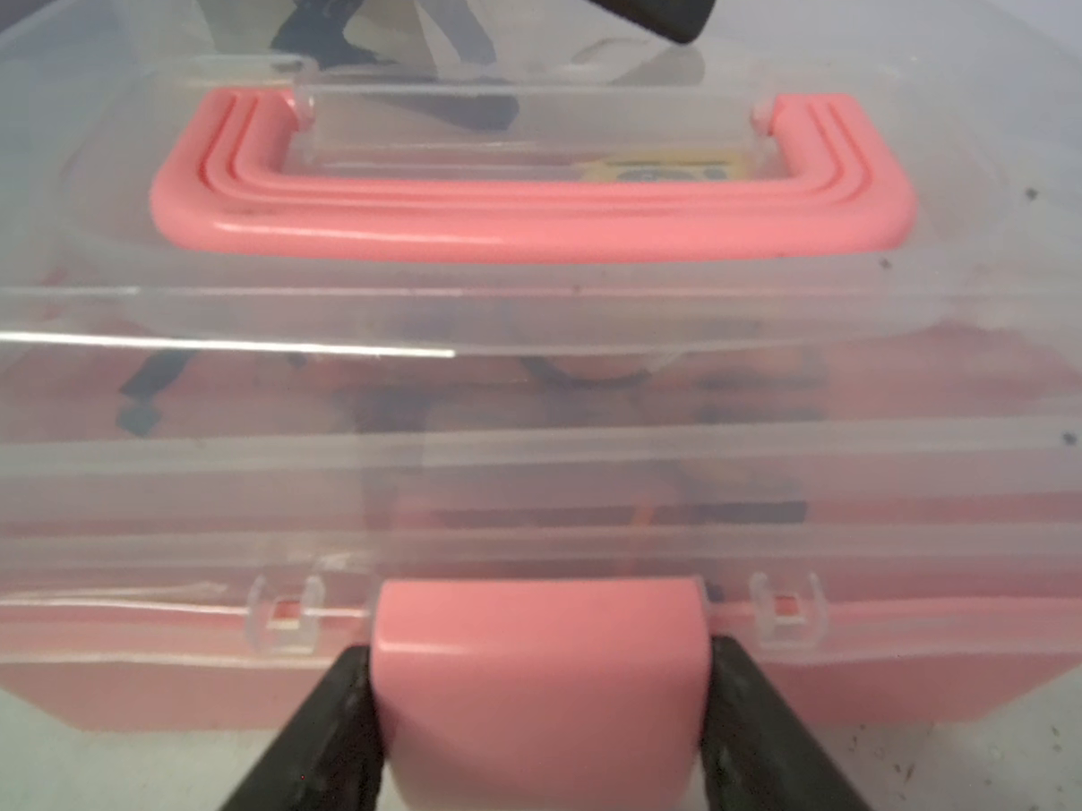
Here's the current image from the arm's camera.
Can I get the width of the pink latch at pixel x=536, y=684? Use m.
0.044
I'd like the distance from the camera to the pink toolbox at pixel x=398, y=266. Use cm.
9.4
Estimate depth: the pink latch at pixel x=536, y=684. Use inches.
3.1
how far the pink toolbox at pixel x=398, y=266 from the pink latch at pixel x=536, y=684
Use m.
0.059
